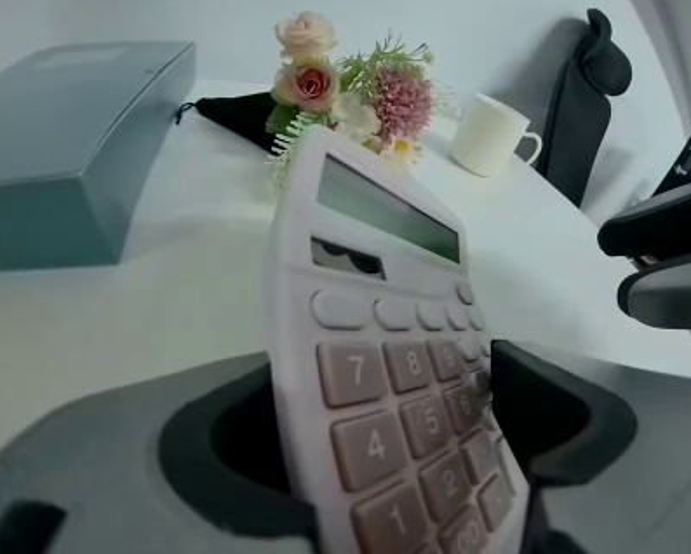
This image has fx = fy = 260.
distance between the point at <169, 148> and the point at <632, 89> (centimetres) = 142.8
distance camera to the point at <157, 178> (centimetres) = 17.7
camera depth of the point at <632, 89> (centimetres) = 47.0
d(the point at <583, 337>, the point at <340, 131>) (centimetres) = 25.2
sensor-to-point at <573, 27> distance (centimetres) = 31.1
